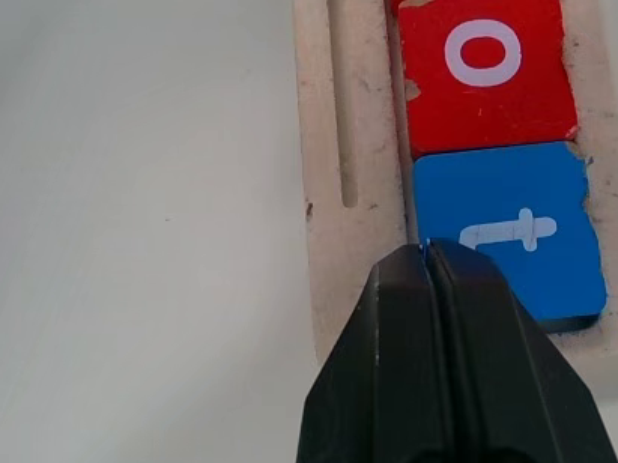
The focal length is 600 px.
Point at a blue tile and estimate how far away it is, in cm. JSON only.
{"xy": [504, 202], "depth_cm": 10.4}
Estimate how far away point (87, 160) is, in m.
0.126
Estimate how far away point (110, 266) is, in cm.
12.1
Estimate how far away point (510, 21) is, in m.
0.111
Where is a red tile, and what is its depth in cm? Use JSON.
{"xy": [487, 84], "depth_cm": 10.8}
